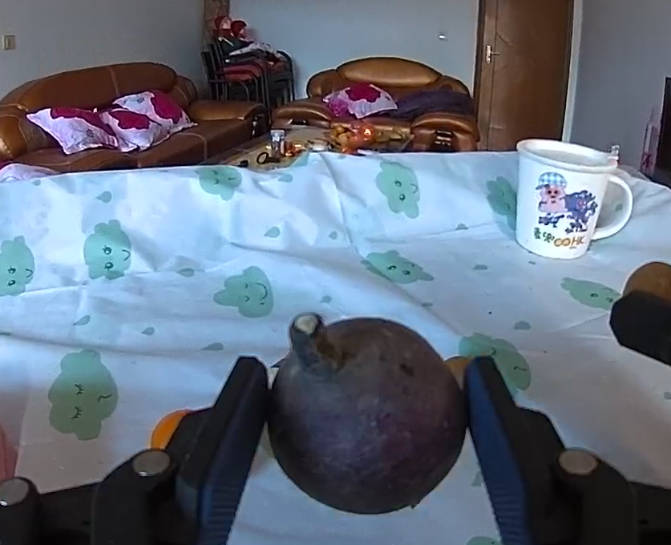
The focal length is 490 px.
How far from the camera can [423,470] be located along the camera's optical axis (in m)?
0.10

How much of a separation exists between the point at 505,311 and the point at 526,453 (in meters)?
0.27

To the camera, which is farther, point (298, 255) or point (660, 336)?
point (298, 255)

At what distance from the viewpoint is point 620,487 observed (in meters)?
0.07

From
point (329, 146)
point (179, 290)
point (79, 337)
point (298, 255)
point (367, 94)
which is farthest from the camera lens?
point (367, 94)

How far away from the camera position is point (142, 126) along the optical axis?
8.514 feet

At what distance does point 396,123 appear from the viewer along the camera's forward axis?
3.20 m

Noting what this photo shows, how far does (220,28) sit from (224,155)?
1792 millimetres

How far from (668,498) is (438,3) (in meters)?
4.51

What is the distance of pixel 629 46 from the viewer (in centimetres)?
261.0

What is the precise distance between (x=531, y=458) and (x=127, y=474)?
71mm

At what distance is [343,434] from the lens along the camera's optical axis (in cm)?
9.8

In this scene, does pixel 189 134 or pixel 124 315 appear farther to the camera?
pixel 189 134

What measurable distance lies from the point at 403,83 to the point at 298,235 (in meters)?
3.66

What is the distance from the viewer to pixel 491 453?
0.297 feet

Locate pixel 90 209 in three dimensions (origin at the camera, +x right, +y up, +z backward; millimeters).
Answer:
(-219, 53, -397)

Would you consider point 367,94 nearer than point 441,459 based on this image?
No

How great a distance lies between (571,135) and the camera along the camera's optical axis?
157.26 inches

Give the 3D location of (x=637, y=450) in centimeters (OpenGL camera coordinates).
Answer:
(15.3, -9.4, -20.5)

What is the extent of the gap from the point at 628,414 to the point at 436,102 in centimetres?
362.9

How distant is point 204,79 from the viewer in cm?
420.3

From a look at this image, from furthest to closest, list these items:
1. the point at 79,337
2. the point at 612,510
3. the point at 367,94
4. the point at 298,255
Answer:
the point at 367,94 → the point at 298,255 → the point at 79,337 → the point at 612,510

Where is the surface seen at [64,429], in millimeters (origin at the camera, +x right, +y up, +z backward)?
(-142, -84, -220)
